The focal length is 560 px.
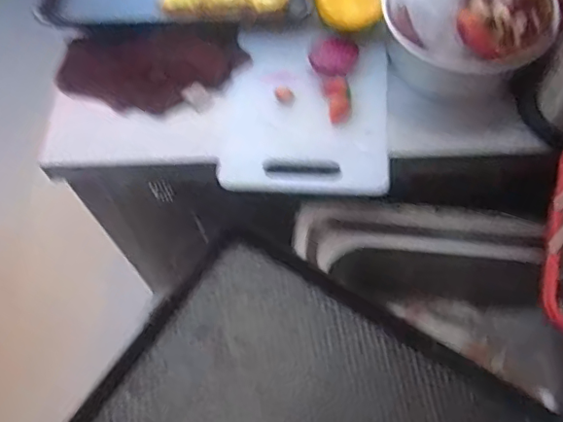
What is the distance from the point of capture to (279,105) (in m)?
0.742

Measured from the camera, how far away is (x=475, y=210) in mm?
739

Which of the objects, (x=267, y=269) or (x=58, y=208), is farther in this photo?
(x=58, y=208)

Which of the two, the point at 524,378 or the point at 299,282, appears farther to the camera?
the point at 524,378

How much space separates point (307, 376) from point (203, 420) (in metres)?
0.130

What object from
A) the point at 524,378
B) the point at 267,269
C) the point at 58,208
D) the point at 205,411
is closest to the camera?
the point at 205,411

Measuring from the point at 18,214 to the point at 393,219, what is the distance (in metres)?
1.353

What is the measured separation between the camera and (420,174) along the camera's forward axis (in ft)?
2.399

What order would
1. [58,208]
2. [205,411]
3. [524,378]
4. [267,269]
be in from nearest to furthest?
[205,411] → [267,269] → [524,378] → [58,208]

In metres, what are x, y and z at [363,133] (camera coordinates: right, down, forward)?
(0.103, -0.098, 0.704)

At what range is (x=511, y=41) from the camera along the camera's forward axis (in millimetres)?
664

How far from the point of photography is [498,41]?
65.7cm

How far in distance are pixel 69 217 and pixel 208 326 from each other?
1216 mm

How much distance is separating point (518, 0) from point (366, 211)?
0.314 meters

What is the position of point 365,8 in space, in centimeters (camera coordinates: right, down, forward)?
(11.3, -27.3, 75.3)

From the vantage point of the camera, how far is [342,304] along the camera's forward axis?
0.689 metres

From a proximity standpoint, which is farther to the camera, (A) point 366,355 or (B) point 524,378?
(B) point 524,378

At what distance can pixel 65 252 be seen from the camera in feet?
5.575

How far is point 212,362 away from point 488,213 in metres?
0.403

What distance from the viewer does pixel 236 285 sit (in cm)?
69.4

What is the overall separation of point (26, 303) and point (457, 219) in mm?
1396

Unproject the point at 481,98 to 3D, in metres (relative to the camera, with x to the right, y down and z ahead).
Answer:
(0.264, -0.148, 0.737)

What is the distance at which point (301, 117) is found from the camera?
731 mm
